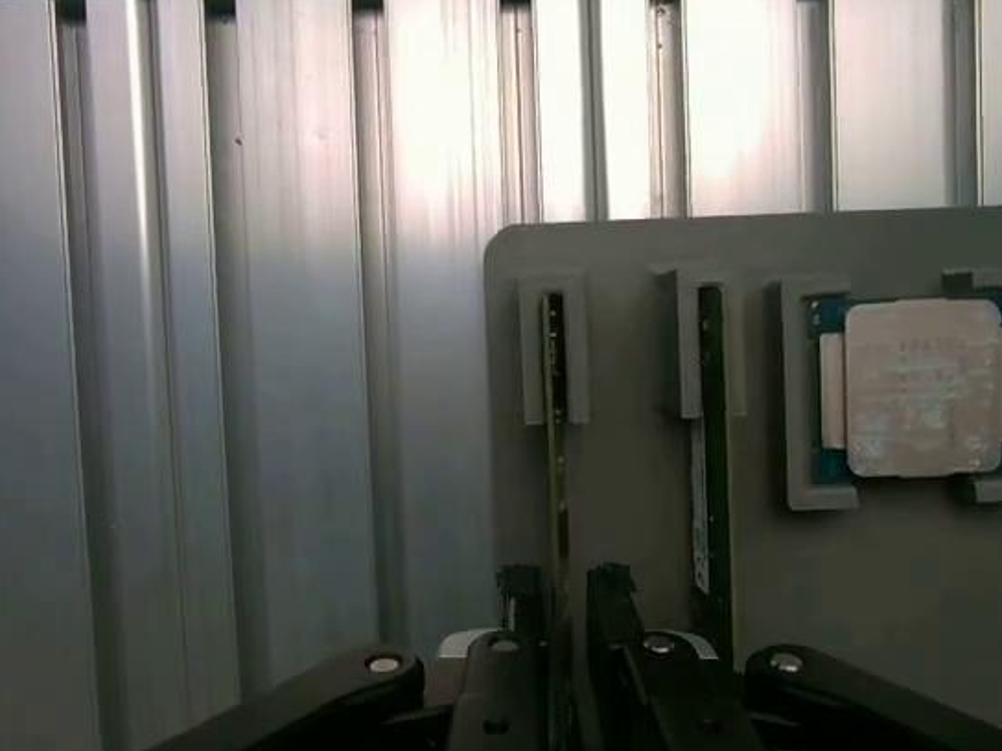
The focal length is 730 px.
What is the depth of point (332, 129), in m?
0.195
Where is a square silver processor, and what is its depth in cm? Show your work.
Location: (929, 380)
Endpoints: (919, 300), (919, 475)
Apparent span = 475 − 300 = 175 px
Actual span ≈ 4.3 cm
Depth = focal length × actual span ÷ apparent span = 730 × 4.3 ÷ 175 = 17.9 cm
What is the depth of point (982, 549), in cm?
19.0
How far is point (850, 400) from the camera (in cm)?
17.5
